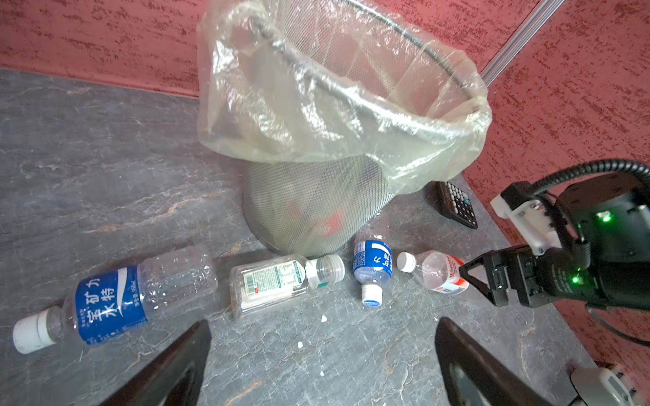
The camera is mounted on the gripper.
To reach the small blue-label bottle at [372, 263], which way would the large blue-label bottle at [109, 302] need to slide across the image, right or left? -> right
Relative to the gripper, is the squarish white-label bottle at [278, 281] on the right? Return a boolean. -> false
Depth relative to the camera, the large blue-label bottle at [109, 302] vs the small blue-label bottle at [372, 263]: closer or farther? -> closer
